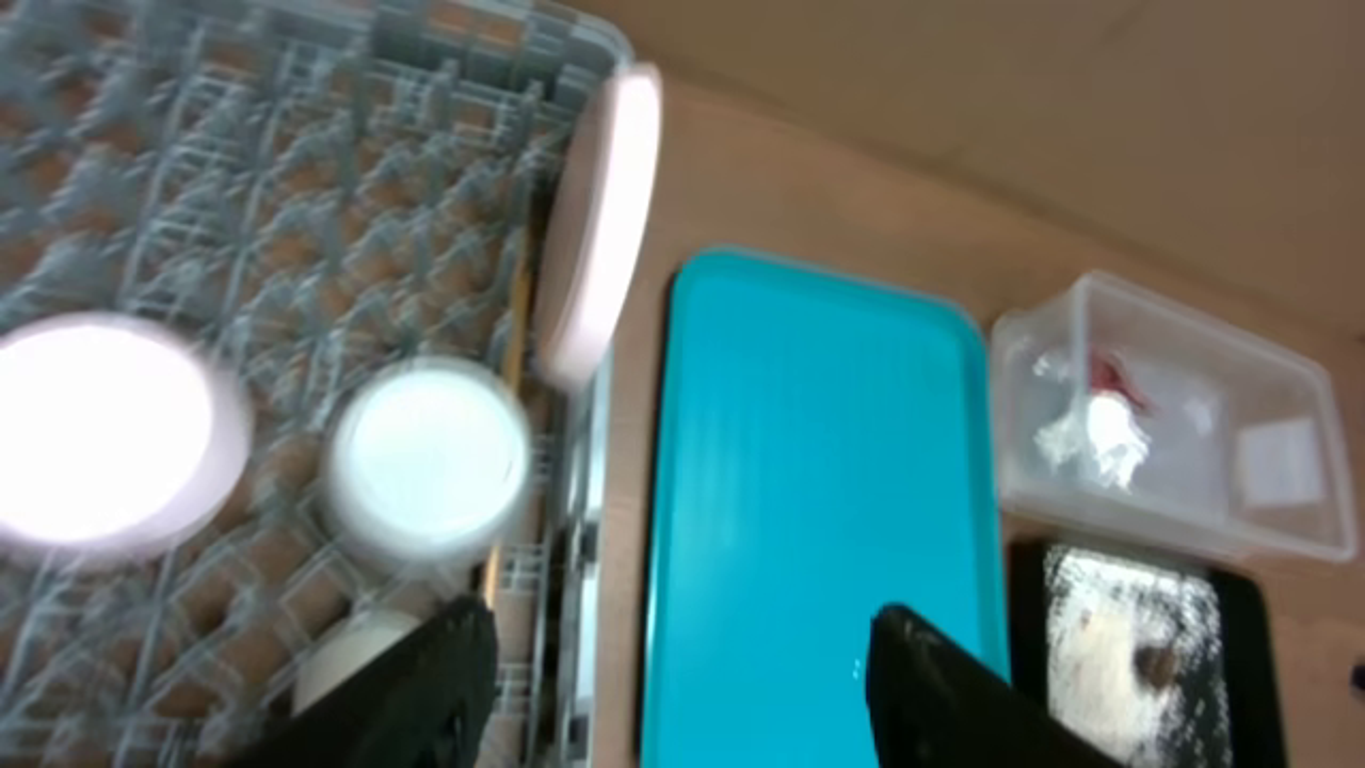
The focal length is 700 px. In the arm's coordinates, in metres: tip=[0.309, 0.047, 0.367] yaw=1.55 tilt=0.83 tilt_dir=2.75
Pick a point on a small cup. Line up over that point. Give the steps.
Small cup: pixel (429, 446)
Going straight down, the gripper lands at: (460, 607)
Gap right in the picture ≈ -0.030 m
Gap up in the picture ≈ 0.079 m
Picture right, in the arm's axes = (cos(yaw), sin(yaw)) = (cos(1.55), sin(1.55)) = (0.021, 1.000)
Picture up, in the arm's axes = (-sin(yaw), cos(yaw)) = (-1.000, 0.021)
Move = gap right × picture right + gap up × picture up = -0.030 × (0.021, 1.000) + 0.079 × (-1.000, 0.021) = (-0.080, -0.028) m
Target = tip + move = (0.309, 0.047) + (-0.080, -0.028) = (0.229, 0.019) m
Length of the move = √((-0.080)² + (-0.028)²) = 0.085 m
Lined up before the move (within 0.02 m)? 0.085 ≥ 0.02, so no
